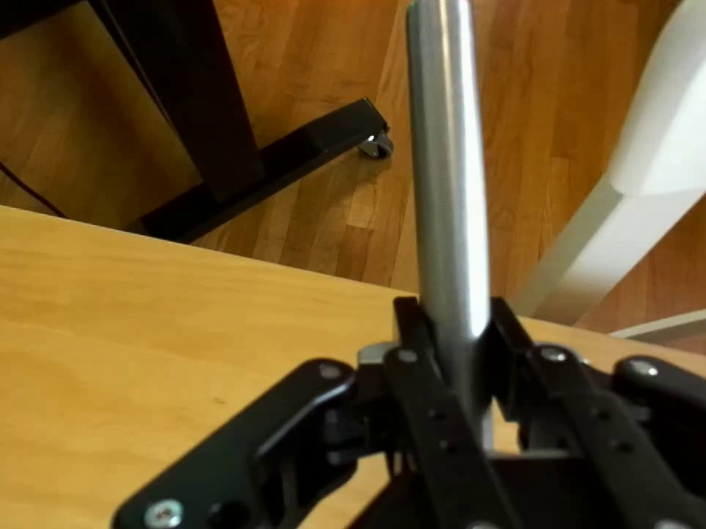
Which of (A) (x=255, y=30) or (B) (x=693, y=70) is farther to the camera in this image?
(A) (x=255, y=30)

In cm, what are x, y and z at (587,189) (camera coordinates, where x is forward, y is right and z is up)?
(112.5, 49.1, 15.8)

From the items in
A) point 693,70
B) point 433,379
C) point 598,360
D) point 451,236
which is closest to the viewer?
point 433,379

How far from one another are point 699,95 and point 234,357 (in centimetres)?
23.5

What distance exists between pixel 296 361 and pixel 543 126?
1.046m

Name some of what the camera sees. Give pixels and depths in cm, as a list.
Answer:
- desk (103, 353): 28.6 cm
- black castor-footed stand (205, 117): 72.2 cm

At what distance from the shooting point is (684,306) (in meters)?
1.055

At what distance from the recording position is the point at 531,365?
0.409ft

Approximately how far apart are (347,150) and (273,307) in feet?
2.866

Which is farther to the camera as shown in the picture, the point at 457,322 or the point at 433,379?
the point at 457,322

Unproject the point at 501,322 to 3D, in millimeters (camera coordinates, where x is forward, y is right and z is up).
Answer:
(148, 41, -16)

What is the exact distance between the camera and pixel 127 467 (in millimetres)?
270

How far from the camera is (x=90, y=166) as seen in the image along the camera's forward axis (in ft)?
3.646

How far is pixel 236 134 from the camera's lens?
79.5 cm

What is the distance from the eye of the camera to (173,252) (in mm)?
304

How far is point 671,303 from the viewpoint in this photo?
1056 millimetres

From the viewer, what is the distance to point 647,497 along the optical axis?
0.246 ft

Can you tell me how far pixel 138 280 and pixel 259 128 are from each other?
894 mm
